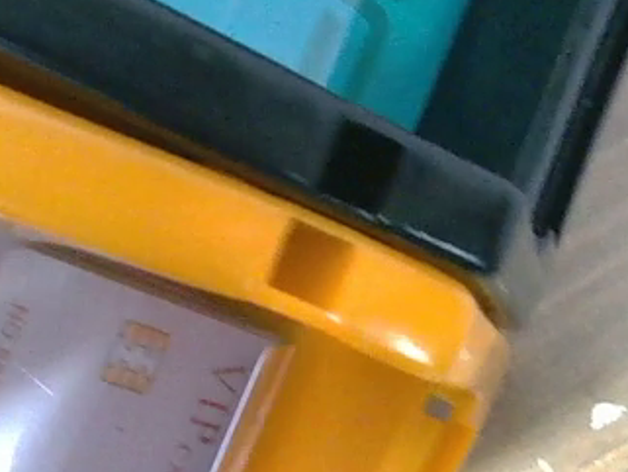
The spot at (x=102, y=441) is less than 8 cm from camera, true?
no
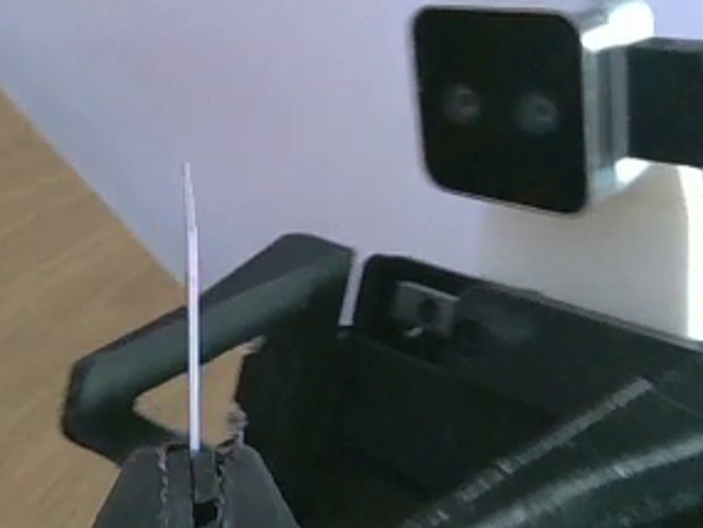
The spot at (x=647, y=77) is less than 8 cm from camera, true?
no
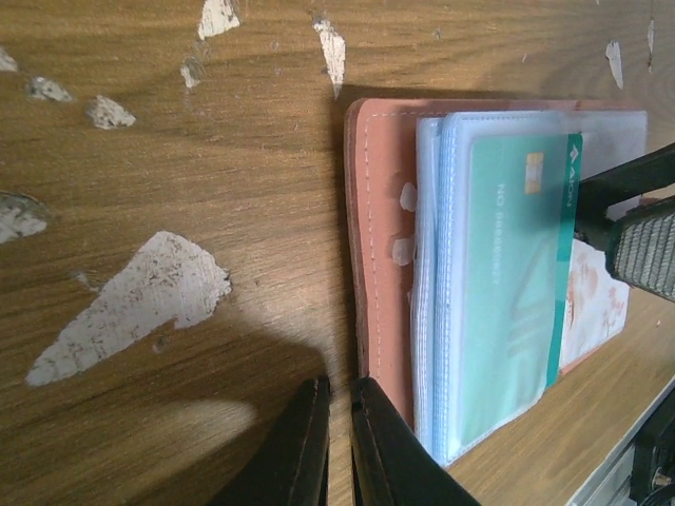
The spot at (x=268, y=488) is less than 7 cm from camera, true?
yes
